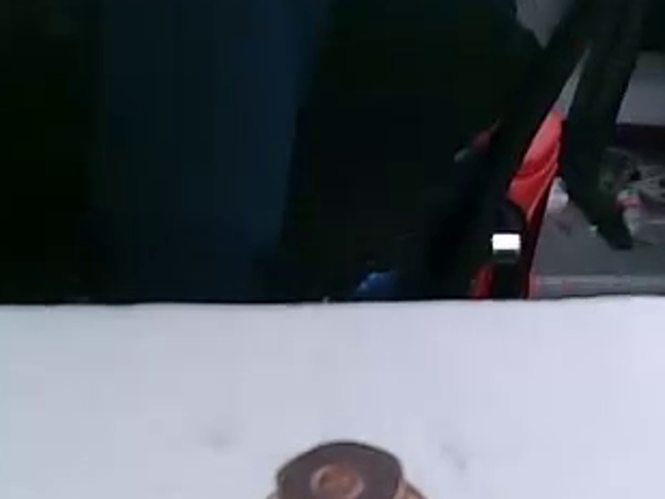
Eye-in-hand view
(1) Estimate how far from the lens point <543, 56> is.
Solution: 75.4 centimeters
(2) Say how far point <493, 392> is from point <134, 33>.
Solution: 28.7 centimeters
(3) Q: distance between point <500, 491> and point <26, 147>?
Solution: 40.6 centimeters
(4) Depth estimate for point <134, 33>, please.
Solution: 57.6 centimeters
